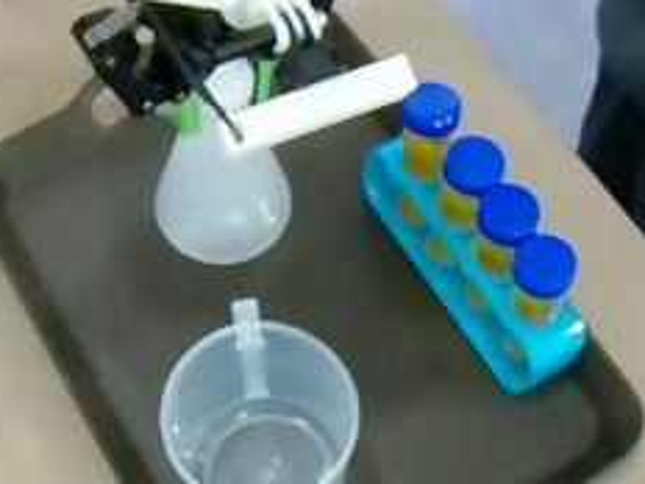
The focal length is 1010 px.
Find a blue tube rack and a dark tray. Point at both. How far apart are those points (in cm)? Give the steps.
Blue tube rack: at (521, 351), depth ≈ 58.3 cm
Dark tray: at (460, 460), depth ≈ 59.3 cm
Offset in the image plane ≈ 7.3 cm
Depth offset = 59.3 − 58.3 = 1.0 cm
Straight-line distance = √(offset in the image plane² + depth offset²) = √(7.3² + 1.0²) = 7.4 cm
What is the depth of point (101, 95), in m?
0.67
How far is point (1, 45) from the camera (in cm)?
71.3
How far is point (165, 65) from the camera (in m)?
0.45
